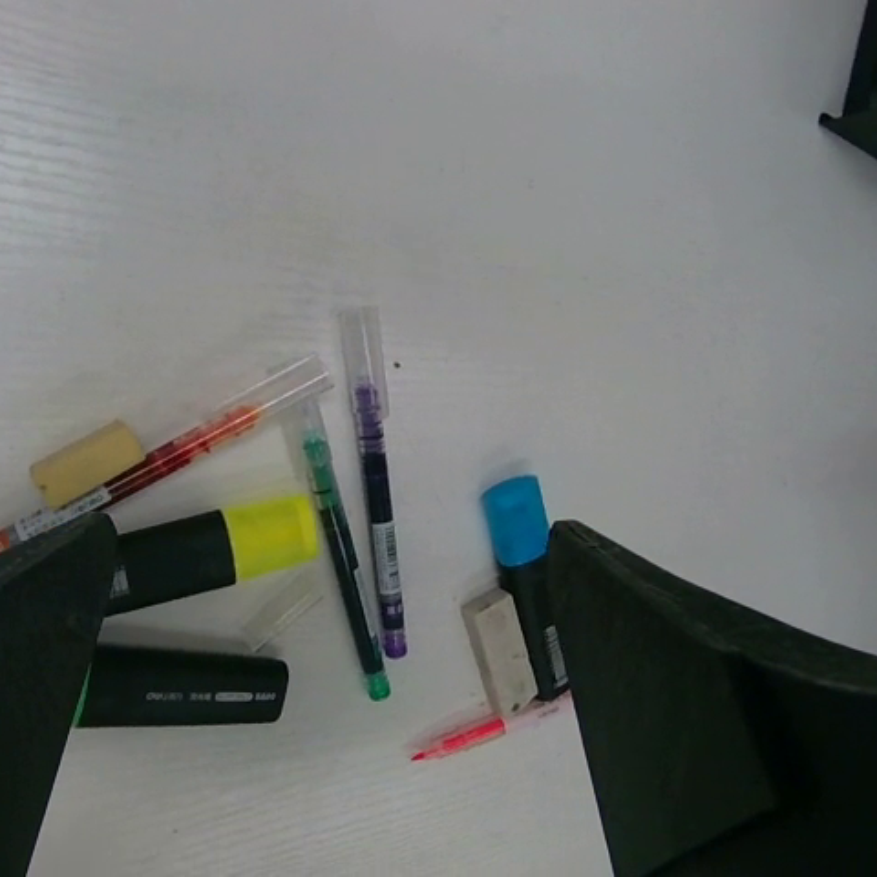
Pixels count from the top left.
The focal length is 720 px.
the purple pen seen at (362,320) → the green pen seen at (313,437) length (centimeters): 4.8
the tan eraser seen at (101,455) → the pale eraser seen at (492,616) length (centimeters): 17.5
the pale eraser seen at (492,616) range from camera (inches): 11.9
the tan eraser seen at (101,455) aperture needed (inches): 0.6
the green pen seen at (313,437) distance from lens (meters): 0.263
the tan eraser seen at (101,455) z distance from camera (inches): 8.5
